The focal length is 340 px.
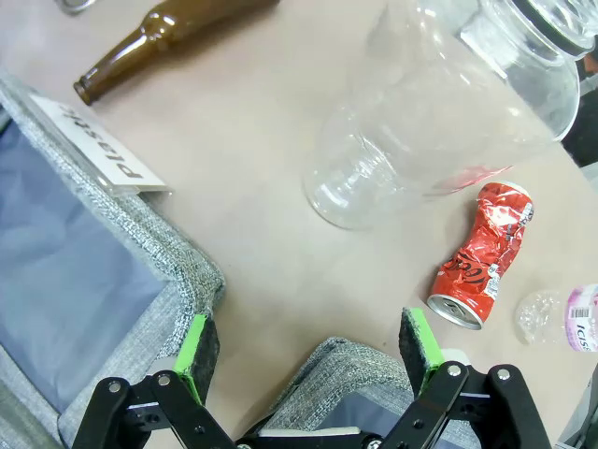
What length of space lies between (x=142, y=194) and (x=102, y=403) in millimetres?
196

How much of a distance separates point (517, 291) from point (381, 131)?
20.6cm

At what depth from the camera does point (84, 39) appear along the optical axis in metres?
0.252

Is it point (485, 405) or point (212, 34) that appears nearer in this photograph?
point (485, 405)

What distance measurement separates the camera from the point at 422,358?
0.102 metres

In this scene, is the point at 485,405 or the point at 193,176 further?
the point at 193,176

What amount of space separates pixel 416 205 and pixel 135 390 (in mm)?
252

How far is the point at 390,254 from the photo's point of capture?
0.883 feet

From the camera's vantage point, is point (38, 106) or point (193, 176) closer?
point (38, 106)

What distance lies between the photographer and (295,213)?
261mm

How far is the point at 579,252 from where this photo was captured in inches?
12.08

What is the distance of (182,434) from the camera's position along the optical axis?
7.0 cm

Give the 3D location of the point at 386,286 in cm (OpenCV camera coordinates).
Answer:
(7.0, 4.5, 26.5)

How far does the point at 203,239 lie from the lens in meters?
0.249

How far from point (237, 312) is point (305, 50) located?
0.235 meters

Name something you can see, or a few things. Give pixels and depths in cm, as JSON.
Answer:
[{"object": "red can", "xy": [481, 254], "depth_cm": 24.7}]

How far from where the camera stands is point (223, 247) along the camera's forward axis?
0.823ft

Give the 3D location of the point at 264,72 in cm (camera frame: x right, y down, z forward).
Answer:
(-3.0, -13.8, 27.2)
